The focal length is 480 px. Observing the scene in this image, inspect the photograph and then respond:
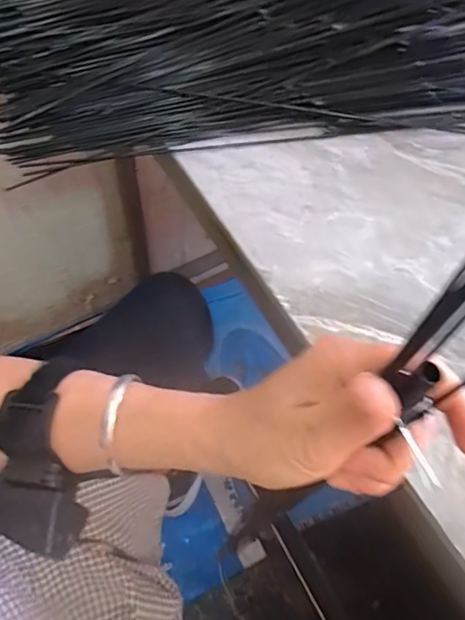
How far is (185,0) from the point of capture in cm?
47.8

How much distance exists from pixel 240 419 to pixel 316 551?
2.980 ft

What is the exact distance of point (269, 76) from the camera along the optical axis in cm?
46.8

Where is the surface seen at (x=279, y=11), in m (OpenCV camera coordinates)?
(0.051, -0.320, 0.478)

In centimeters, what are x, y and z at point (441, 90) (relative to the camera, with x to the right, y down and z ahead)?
(23.2, -24.5, 51.2)

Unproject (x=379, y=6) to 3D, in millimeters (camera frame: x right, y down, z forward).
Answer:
(160, -331, 489)

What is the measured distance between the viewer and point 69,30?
454 millimetres

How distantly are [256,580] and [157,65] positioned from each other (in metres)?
0.910

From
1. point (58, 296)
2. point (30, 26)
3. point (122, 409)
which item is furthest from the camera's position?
point (58, 296)

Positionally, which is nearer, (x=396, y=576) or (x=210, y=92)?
(x=210, y=92)

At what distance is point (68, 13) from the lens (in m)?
0.458

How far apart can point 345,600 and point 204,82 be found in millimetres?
967

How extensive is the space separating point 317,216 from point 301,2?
24.8cm

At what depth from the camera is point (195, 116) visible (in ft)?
1.506

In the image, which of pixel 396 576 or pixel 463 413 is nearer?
pixel 463 413

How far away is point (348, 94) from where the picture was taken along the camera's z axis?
487 mm

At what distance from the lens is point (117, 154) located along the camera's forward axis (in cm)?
44.8

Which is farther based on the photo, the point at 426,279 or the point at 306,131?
the point at 306,131

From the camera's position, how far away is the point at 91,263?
3.115 feet

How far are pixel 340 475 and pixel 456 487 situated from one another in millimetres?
136

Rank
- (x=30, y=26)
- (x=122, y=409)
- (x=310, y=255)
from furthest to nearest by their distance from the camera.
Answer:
(x=30, y=26) > (x=310, y=255) > (x=122, y=409)

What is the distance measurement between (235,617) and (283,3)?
997mm

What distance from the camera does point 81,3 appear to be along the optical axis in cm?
46.3
